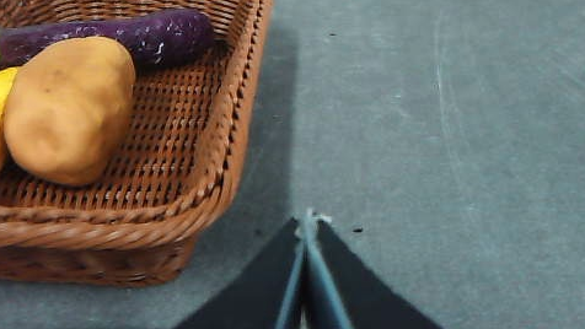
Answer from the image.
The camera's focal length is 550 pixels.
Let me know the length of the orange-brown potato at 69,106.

82 millimeters

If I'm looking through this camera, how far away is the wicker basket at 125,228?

207 millimeters

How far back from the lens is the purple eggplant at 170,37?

375 millimeters

